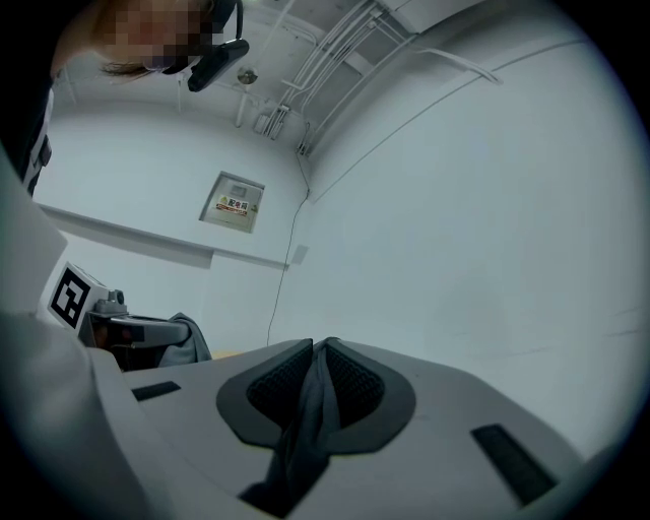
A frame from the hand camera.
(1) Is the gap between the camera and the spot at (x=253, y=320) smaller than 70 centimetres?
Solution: nope
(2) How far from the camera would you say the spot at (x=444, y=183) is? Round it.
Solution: around 49 centimetres
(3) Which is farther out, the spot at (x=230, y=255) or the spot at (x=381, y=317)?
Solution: the spot at (x=230, y=255)
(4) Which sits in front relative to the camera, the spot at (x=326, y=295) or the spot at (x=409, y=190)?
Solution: the spot at (x=409, y=190)
